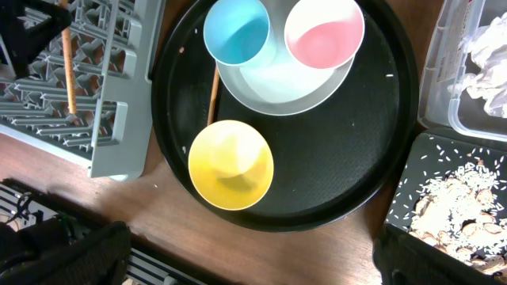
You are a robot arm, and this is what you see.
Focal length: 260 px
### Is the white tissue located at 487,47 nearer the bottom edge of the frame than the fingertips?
No

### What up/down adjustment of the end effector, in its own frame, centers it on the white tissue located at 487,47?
Up by 0.050 m

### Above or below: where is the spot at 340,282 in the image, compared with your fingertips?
Below

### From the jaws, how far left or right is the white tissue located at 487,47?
Right by 0.247 m

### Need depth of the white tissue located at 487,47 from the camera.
0.268 m

